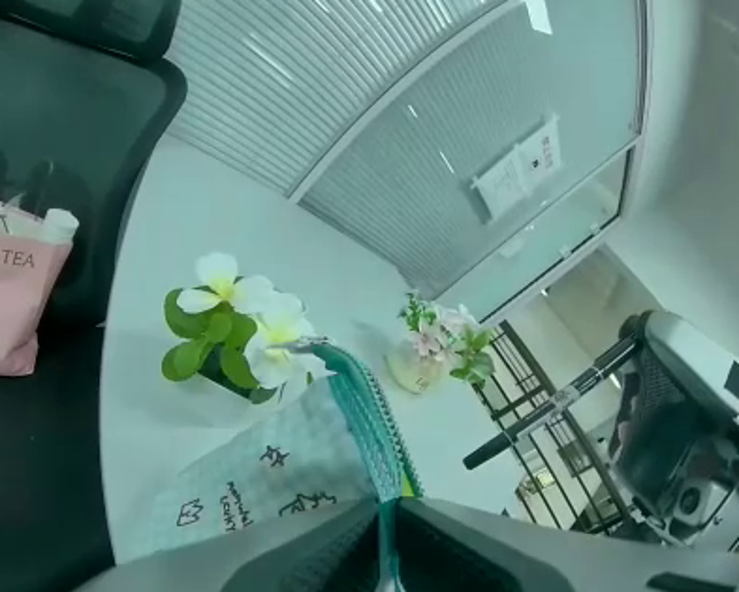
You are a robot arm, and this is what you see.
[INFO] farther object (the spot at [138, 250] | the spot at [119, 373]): spot at [138, 250]
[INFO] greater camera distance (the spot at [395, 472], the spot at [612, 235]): spot at [612, 235]
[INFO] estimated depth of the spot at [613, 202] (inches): 73.0
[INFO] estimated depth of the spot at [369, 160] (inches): 36.5
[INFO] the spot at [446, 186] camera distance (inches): 44.8
